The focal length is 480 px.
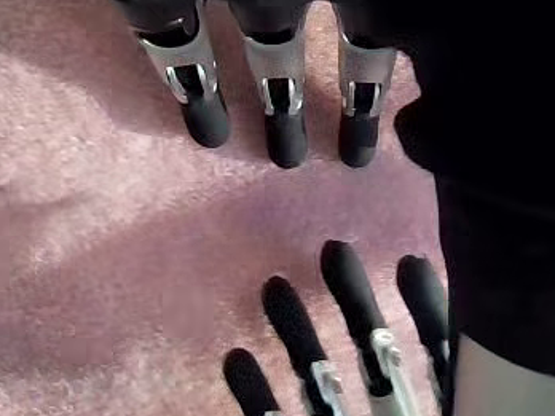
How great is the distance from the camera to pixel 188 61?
0.143 metres

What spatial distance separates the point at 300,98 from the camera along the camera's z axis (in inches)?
6.51

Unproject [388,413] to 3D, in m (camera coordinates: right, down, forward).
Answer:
(0.037, 0.070, 0.158)

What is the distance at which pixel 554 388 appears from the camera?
71mm

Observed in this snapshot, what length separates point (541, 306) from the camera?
0.215 ft

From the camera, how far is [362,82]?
143mm

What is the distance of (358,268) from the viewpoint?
6.97 inches

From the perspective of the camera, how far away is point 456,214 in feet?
0.231

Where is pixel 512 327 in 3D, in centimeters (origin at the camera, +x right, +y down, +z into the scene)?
(3.7, 1.9, 7.0)

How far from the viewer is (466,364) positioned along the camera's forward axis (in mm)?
79

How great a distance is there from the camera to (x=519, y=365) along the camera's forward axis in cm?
7.3

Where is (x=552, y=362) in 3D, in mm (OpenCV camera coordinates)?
(45, 26, 72)
